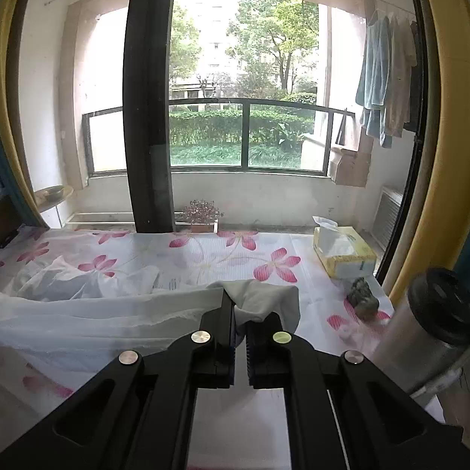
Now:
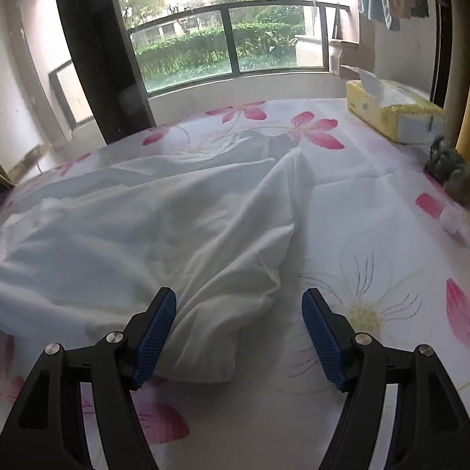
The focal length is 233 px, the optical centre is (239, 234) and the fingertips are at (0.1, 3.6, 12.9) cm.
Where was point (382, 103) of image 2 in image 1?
[328, 254]
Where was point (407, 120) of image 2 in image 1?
[343, 266]
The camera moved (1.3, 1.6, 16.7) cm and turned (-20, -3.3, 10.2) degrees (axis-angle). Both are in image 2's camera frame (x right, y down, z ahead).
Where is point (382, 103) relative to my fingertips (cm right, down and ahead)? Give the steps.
Match in image 1: (328, 254)
Lens distortion: too large to triangulate
Estimated depth: about 18.3 cm
Right of the camera: about 15.3 cm
Down from the camera: about -13.9 cm
Offset = (right, down, depth) - fingertips = (15.3, -13.9, 18.3) - (0.1, 3.6, 12.9) = (15.2, -17.5, 5.4) cm
Between the fingers? no
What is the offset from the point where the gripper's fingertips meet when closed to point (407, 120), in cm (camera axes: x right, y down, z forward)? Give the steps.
Match in image 1: (343, 266)
Lens distortion: too large to triangulate
Estimated depth: about 17.6 cm
Right of the camera: about 17.9 cm
Down from the camera: about -12.0 cm
Offset = (right, down, depth) - fingertips = (17.9, -12.0, 17.6) - (0.1, 3.6, 12.9) = (17.8, -15.6, 4.7) cm
Between the fingers? no
